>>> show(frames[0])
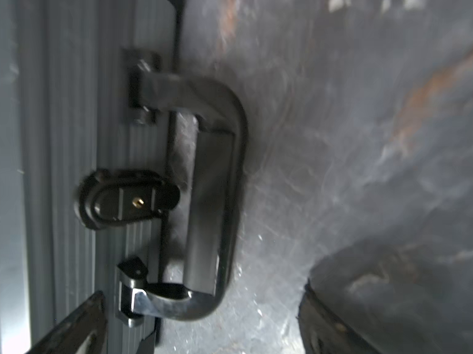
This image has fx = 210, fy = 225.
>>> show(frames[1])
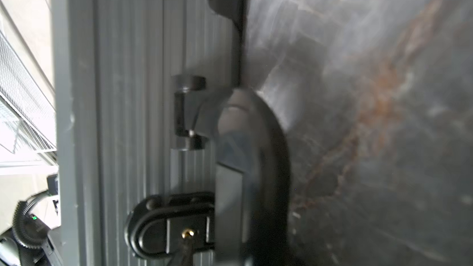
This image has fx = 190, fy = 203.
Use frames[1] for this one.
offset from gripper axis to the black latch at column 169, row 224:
3.4 centimetres to the left; 0.6 centimetres up
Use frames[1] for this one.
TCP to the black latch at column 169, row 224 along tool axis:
0.6 centimetres
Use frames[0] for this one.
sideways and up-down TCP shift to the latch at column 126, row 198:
4.8 centimetres to the left; 2.8 centimetres up
